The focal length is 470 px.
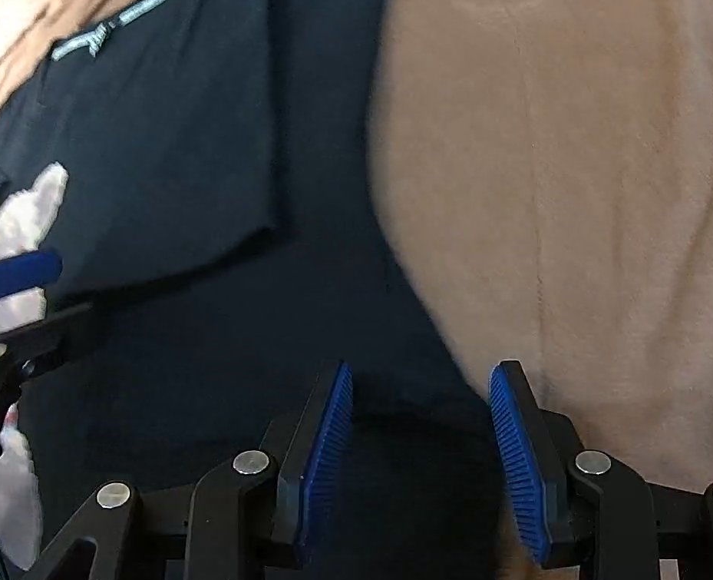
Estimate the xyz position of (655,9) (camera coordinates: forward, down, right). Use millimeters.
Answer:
(144, -117, 122)

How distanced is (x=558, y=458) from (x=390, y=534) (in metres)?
0.069

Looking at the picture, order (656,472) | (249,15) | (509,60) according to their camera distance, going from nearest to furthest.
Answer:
(656,472)
(509,60)
(249,15)

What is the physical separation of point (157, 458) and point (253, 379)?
56 millimetres

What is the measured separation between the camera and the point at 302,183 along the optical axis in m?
0.178

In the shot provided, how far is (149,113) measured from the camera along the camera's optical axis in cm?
23.8

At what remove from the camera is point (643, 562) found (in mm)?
50

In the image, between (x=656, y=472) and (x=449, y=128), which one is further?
(x=449, y=128)

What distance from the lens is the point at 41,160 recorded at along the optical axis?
0.292 m

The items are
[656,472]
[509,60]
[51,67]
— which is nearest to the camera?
[656,472]

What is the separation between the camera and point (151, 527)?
2.79 inches

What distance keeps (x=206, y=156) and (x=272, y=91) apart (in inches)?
1.66

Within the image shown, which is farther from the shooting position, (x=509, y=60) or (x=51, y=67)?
(x=51, y=67)

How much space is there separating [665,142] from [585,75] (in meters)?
0.041

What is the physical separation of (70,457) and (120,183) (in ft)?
0.458

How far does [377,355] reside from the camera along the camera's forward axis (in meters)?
0.144

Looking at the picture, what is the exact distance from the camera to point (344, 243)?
16.3 cm

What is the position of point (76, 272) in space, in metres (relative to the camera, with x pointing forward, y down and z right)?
(0.219, -0.006, -0.148)

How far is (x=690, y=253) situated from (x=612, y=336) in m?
0.037

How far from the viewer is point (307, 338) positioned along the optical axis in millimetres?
155

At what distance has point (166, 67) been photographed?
0.248 m

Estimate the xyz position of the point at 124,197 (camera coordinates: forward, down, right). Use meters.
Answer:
(0.220, -0.044, -0.120)

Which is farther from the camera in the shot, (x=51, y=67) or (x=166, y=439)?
(x=51, y=67)
